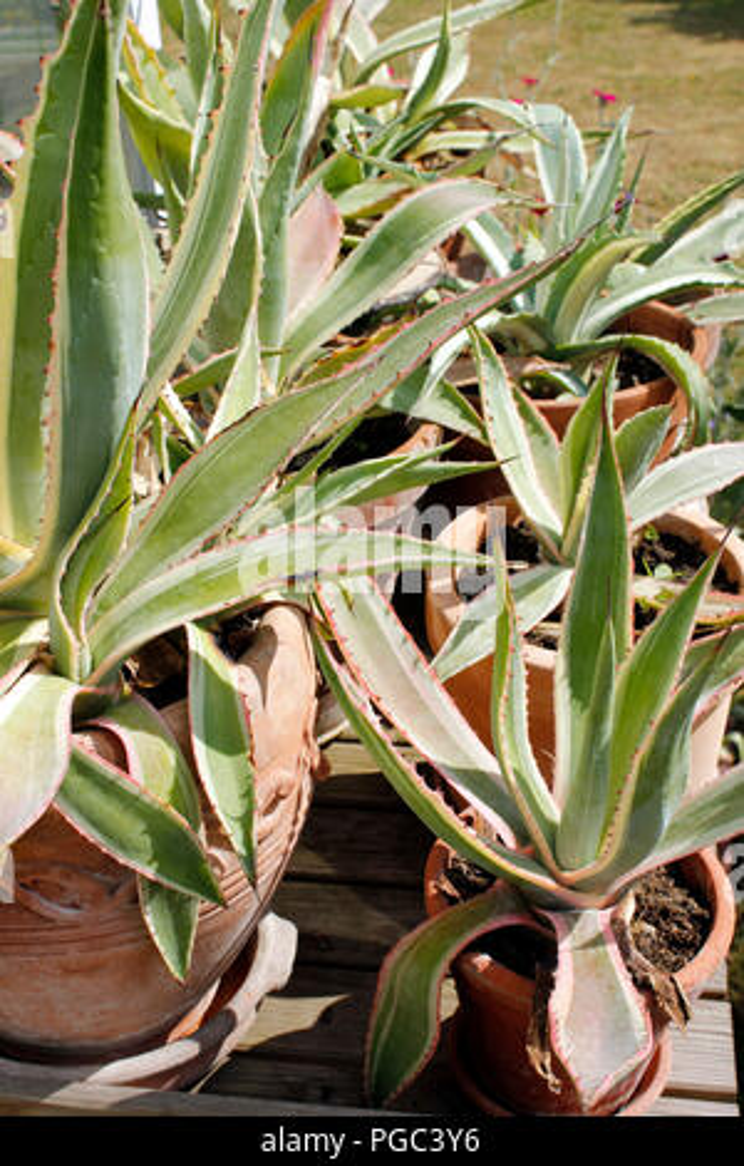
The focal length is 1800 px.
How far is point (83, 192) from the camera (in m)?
1.03
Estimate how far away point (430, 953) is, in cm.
122.1
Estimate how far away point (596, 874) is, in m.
1.20
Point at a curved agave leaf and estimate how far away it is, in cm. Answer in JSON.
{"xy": [286, 435], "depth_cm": 115.5}
